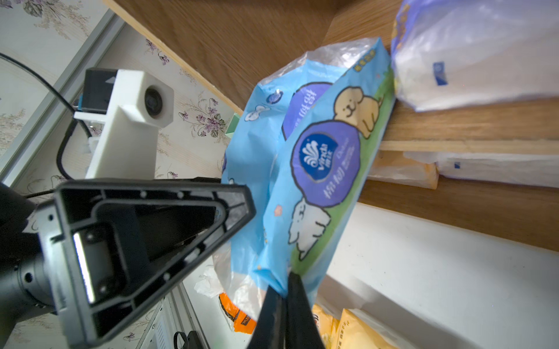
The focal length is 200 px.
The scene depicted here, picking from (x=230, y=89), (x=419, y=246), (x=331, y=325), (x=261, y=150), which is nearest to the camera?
(x=261, y=150)

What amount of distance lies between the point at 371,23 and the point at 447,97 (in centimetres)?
10.7

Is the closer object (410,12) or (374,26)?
(410,12)

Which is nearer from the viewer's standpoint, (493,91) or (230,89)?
(493,91)

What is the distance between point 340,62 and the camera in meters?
0.118

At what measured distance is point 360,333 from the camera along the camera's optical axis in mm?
178

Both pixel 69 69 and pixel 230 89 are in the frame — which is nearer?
pixel 230 89

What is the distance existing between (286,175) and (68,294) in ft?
0.384

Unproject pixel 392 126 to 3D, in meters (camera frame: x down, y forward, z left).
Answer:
(-0.027, 0.117, -0.067)

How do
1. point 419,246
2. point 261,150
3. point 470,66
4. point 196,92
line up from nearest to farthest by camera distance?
point 470,66
point 261,150
point 419,246
point 196,92

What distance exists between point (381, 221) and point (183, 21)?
11.02 inches

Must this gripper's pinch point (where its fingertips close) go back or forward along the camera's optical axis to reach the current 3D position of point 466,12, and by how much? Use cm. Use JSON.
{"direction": "back", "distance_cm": 2.2}

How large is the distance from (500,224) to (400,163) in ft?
0.307

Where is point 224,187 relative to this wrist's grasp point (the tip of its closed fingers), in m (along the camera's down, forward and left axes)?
(-0.044, 0.006, 0.029)

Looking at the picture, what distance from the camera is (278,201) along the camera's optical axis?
8.8 centimetres

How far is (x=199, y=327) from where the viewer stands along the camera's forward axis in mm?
401

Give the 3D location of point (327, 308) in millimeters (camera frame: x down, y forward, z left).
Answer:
(144, 225, -54)

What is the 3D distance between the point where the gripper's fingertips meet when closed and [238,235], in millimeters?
32

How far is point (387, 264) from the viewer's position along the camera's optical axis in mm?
234

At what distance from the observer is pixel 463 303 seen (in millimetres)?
182

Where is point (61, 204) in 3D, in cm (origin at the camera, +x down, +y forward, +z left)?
(1.3, 8.8, 9.9)

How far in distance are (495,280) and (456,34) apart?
21.2cm

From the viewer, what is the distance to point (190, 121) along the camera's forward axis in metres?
0.547

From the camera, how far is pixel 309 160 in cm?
9.2

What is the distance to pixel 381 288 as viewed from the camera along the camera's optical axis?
8.95 inches

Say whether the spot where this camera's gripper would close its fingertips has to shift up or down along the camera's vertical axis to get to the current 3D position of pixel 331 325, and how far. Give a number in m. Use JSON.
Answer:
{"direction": "down", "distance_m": 0.094}

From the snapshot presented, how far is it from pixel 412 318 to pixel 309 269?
191 millimetres
